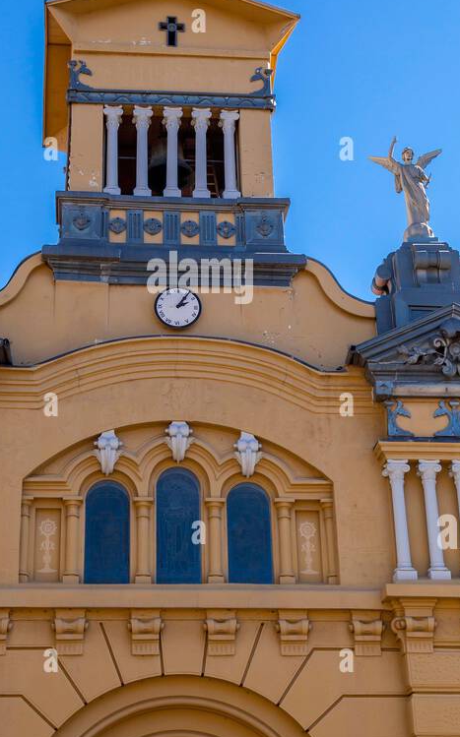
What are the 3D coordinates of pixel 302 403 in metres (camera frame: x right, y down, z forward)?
(1.03, 0.50, 19.86)

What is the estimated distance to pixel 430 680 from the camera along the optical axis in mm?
18054

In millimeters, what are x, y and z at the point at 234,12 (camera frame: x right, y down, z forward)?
(84, -6017, 23562)

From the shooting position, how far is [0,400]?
19.4 m

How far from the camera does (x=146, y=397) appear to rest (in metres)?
19.7

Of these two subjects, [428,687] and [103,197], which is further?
[103,197]

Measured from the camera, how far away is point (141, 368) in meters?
19.8

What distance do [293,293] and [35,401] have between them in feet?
13.9

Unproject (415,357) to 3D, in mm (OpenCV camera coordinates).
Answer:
(2583, -153, 19690)

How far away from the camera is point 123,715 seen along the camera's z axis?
59.1ft

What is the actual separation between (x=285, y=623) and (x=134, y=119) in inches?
343

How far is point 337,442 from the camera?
776 inches

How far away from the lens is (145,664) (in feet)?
59.2

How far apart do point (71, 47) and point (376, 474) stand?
9.13m

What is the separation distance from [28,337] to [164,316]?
1.99m

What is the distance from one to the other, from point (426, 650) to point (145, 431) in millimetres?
4816

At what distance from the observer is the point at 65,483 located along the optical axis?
1911 centimetres

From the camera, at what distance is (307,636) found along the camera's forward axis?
18333 millimetres

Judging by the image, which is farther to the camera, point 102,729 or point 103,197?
point 103,197

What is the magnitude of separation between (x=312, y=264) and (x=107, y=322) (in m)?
3.22
